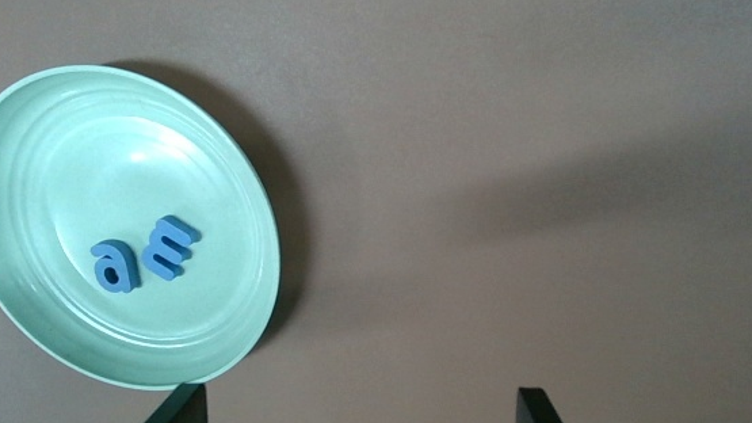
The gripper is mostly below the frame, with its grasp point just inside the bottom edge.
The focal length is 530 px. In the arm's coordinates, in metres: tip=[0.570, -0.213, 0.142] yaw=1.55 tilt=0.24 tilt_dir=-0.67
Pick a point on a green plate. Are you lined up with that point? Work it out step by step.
Green plate: pixel (65, 155)
Where the gripper would land: (414, 251)
Offset right in the picture: about -0.209 m
Offset up in the picture: about 0.058 m
Picture right, in the arm's axes = (cos(yaw), sin(yaw)) = (cos(1.55), sin(1.55)) = (0.021, 1.000)
Picture up, in the arm's axes = (-sin(yaw), cos(yaw)) = (-1.000, 0.021)
Move = offset right * picture right + offset up * picture up = -0.209 * (0.021, 1.000) + 0.058 * (-1.000, 0.021) = (-0.062, -0.208) m
New position = tip + move = (0.570, -0.213) + (-0.062, -0.208) = (0.508, -0.421) m
Distance to move = sqrt((-0.062)^2 + (-0.208)^2) = 0.217 m
Lined up (within 0.02 m)? 0.217 >= 0.02, so no
